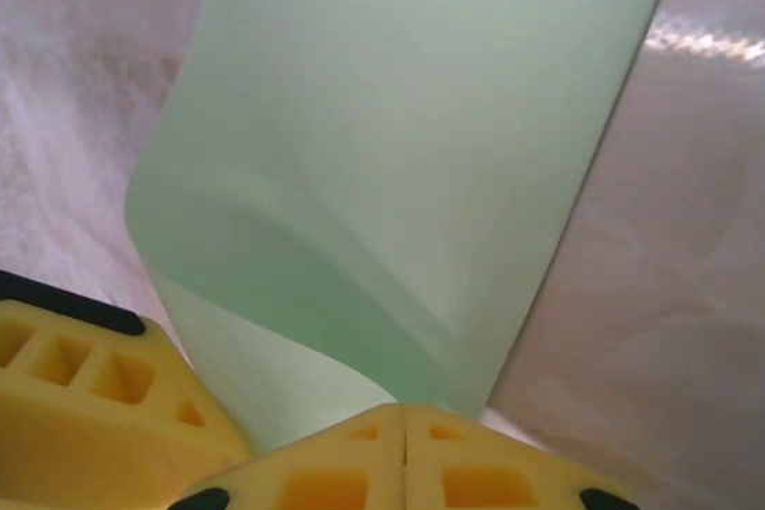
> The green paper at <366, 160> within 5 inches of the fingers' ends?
yep
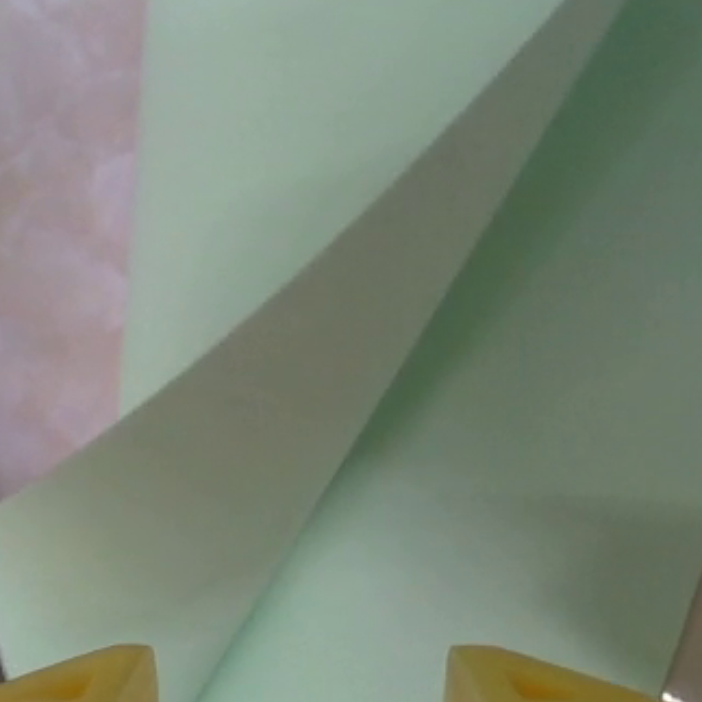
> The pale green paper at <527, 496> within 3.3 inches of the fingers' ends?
yep
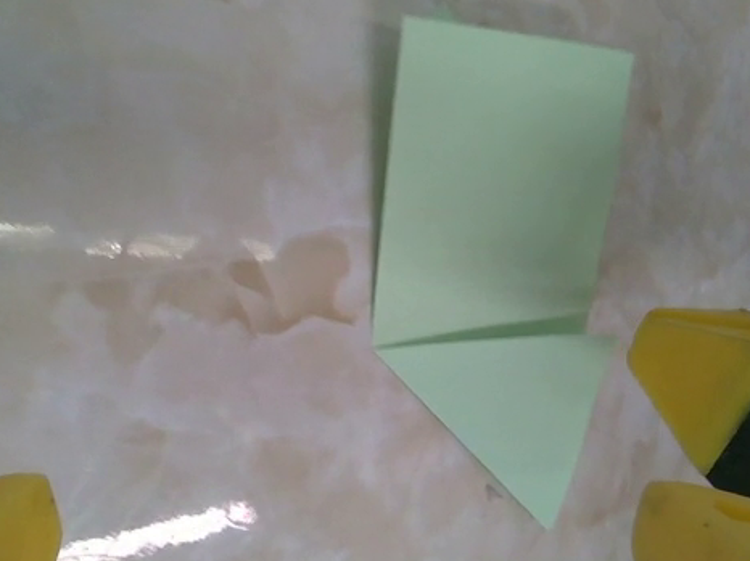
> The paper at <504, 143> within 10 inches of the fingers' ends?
yep
